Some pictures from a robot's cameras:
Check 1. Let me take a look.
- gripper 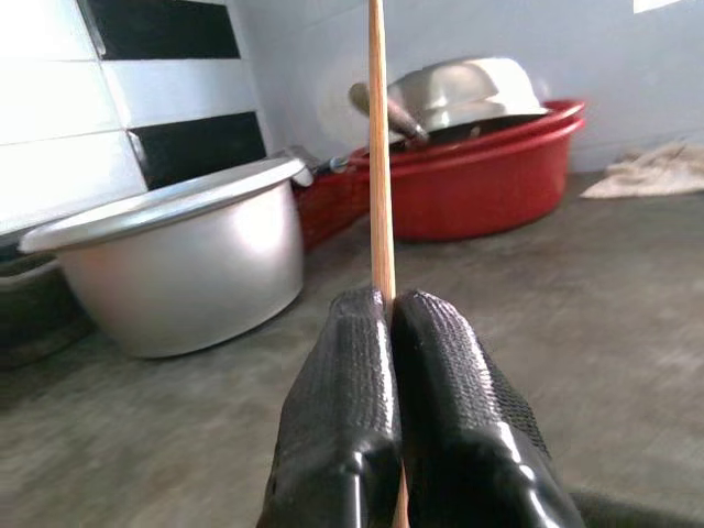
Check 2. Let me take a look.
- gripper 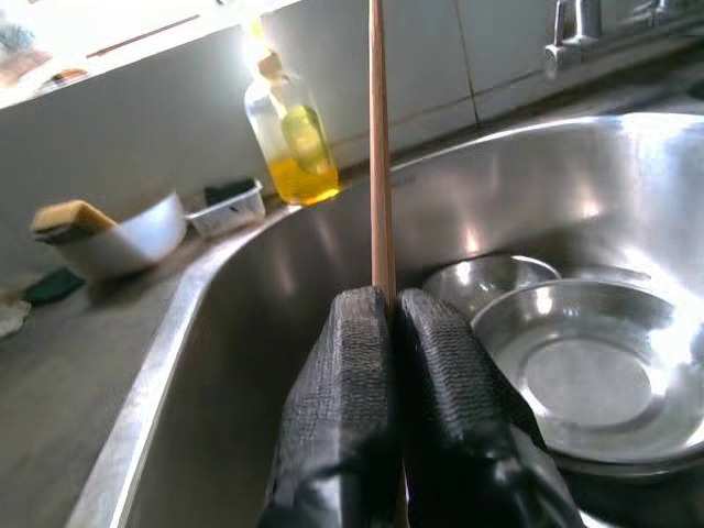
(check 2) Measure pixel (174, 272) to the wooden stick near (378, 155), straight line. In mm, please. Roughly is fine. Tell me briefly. 355 millimeters
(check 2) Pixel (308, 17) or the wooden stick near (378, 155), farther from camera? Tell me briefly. Pixel (308, 17) is further.
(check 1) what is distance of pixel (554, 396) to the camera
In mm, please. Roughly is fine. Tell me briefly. Roughly 212 millimeters.
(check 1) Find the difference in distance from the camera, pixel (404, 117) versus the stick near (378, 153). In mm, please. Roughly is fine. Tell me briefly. 214 millimeters behind.
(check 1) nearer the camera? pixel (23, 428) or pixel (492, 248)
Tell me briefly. Pretty sure it's pixel (23, 428).
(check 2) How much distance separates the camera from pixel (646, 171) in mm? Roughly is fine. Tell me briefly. It's 407 millimeters away.
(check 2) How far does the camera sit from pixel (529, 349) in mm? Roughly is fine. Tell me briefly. 371 millimeters, roughly.
